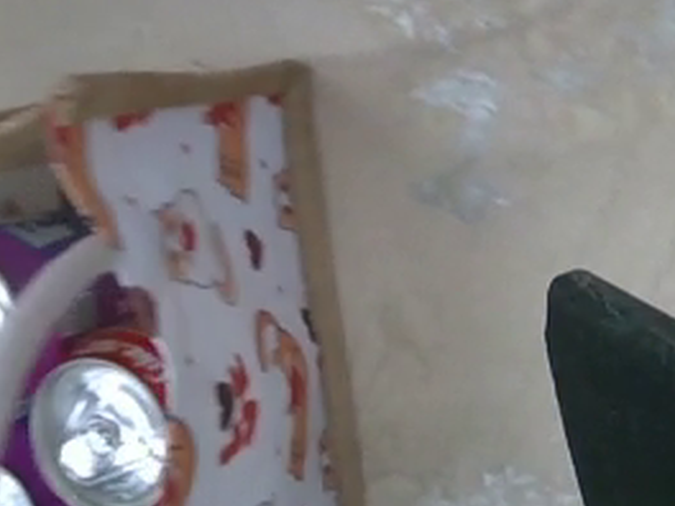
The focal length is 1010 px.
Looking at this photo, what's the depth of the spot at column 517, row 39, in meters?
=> 0.372
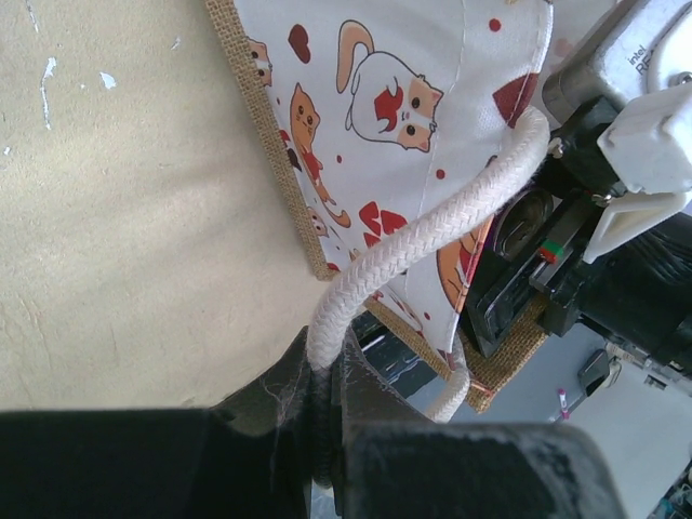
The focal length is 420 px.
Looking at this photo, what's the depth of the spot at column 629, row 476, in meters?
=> 2.237
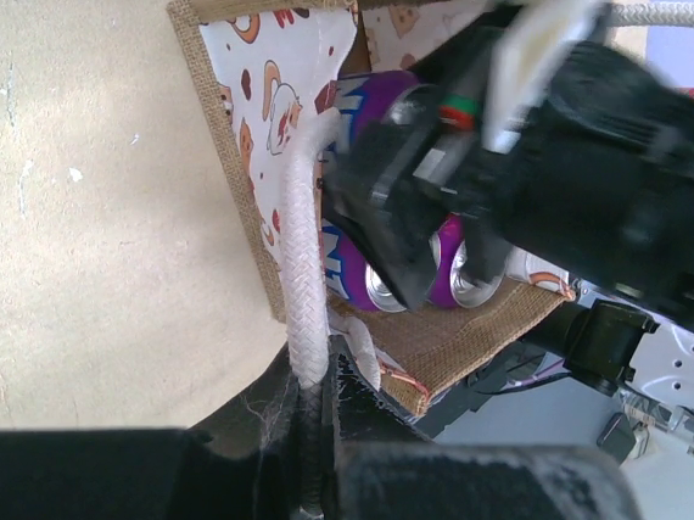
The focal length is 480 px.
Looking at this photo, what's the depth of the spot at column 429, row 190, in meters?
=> 0.121
